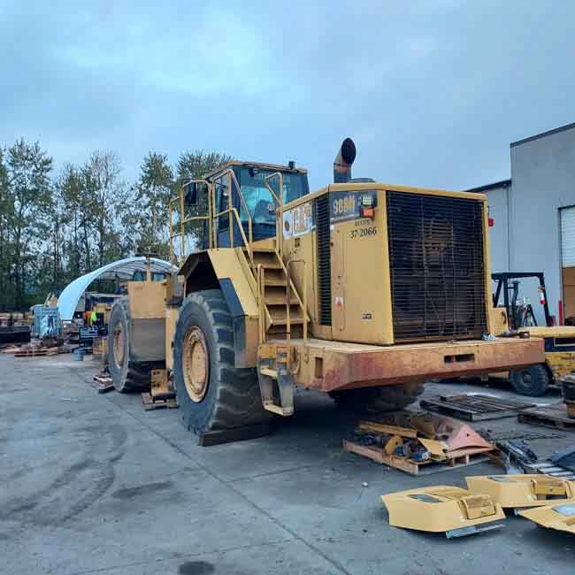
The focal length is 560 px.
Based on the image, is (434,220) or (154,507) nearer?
(154,507)

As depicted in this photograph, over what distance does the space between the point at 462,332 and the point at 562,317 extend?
13.8 metres

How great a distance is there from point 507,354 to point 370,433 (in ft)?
5.19

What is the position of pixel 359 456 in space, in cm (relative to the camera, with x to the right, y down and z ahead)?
(72, 168, 558)

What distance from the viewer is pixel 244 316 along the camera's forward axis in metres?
5.54

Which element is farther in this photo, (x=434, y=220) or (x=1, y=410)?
(x=1, y=410)

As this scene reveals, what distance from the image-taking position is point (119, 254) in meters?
33.8

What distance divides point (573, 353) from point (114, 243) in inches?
1155

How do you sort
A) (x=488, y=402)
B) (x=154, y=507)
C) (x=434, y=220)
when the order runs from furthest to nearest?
(x=488, y=402) > (x=434, y=220) > (x=154, y=507)

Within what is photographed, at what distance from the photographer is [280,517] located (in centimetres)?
409

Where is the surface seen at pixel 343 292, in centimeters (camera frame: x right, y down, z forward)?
(53, 5, 526)

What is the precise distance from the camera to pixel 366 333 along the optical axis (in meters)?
5.00

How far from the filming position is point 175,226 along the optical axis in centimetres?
2780

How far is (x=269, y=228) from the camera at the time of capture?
7.17 metres

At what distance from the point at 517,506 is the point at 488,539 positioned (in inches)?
16.6

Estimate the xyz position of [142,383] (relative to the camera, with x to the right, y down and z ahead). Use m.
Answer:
(-2.48, 1.65, 9.61)

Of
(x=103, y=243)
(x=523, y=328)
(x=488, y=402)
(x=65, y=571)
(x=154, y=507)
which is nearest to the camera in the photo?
(x=65, y=571)

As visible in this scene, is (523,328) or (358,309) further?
(523,328)

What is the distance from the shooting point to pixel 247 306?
5.62 m

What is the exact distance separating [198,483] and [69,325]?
17669 mm

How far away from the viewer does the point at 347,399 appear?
7.40 m

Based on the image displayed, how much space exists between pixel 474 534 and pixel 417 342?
68.6 inches

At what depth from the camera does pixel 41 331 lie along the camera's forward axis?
19.7 m
